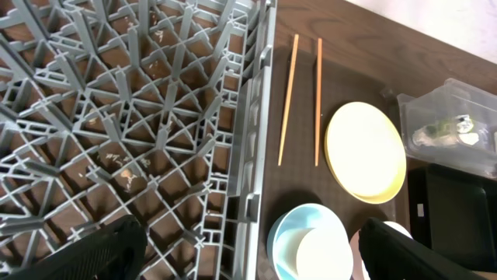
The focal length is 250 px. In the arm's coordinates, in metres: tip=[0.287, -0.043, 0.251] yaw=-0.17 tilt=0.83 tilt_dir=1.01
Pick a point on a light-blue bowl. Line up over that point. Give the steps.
Light-blue bowl: at (309, 216)
Where the gripper would land: (173, 219)
Error right in the image ~ 0.184 m
Error up in the image ~ 0.004 m
Image right, in the arm's axes = (cos(yaw), sin(yaw)) = (cos(-0.17), sin(-0.17)) = (0.986, -0.169)
Image up, in the arm's axes = (-sin(yaw), cos(yaw)) = (0.169, 0.986)
Move = error right * image right + error up * image up = 0.184 * (0.986, -0.169) + 0.004 * (0.169, 0.986) = (0.182, -0.027) m
New position = tip + move = (0.287, -0.043) + (0.182, -0.027) = (0.469, -0.070) m
Distance to move = sqrt(0.182**2 + (-0.027)**2) = 0.184 m
Lined up before moving (within 0.02 m)? 0.184 >= 0.02, so no
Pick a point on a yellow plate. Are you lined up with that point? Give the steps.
Yellow plate: at (365, 152)
Where the gripper would land: (173, 219)
Error right in the image ~ 0.335 m
Error up in the image ~ 0.120 m
Image right, in the arm's axes = (cos(yaw), sin(yaw)) = (cos(-0.17), sin(-0.17)) = (0.986, -0.169)
Image up, in the arm's axes = (-sin(yaw), cos(yaw)) = (0.169, 0.986)
Move = error right * image right + error up * image up = 0.335 * (0.986, -0.169) + 0.120 * (0.169, 0.986) = (0.351, 0.062) m
New position = tip + move = (0.287, -0.043) + (0.351, 0.062) = (0.638, 0.019) m
Distance to move = sqrt(0.351**2 + 0.062**2) = 0.356 m
Lined up (within 0.02 m)? 0.356 >= 0.02, so no
